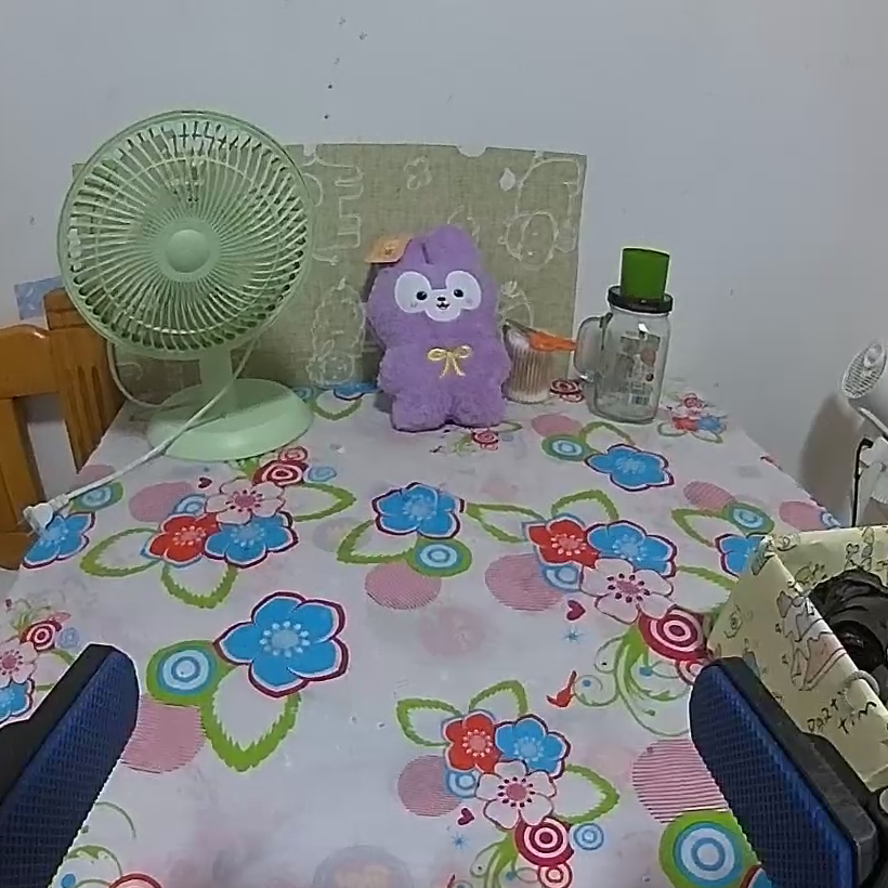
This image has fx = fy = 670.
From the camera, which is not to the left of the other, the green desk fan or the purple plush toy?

the purple plush toy

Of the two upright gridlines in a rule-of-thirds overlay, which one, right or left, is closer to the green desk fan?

left

